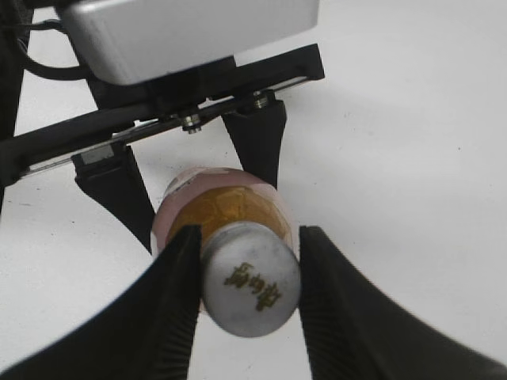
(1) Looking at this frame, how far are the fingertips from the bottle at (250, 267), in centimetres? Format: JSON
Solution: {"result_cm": 1.3}
